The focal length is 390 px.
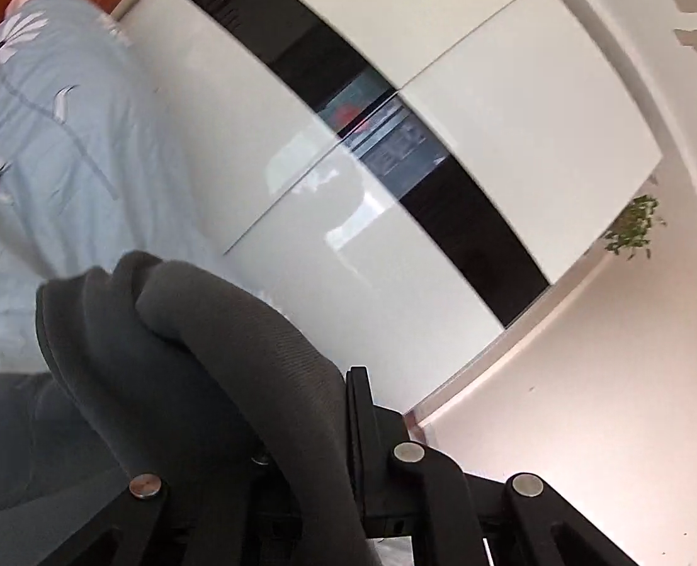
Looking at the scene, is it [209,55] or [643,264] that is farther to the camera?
[643,264]

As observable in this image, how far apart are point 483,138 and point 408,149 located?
1.008 ft

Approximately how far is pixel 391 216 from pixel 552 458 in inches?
79.39

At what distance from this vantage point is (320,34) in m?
1.254

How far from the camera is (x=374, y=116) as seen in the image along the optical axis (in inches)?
53.35

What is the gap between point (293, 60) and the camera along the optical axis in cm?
128.1

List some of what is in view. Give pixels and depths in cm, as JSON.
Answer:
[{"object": "garment", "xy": [206, 349], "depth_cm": 8.2}]

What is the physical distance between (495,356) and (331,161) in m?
2.502

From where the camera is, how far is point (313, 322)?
1576mm

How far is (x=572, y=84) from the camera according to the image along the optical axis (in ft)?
4.257

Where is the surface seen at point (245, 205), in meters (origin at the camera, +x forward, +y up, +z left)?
(1.437, 0.299, 0.395)

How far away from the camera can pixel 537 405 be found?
8.448 ft

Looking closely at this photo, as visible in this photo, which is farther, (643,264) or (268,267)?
(643,264)

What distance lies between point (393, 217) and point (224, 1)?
113.3 cm

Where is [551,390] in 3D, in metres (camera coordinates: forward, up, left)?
(2.556, -0.805, -1.534)

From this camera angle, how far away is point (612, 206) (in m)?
1.432

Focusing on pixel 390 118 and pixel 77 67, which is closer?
pixel 77 67

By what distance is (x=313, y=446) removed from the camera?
0.075 metres
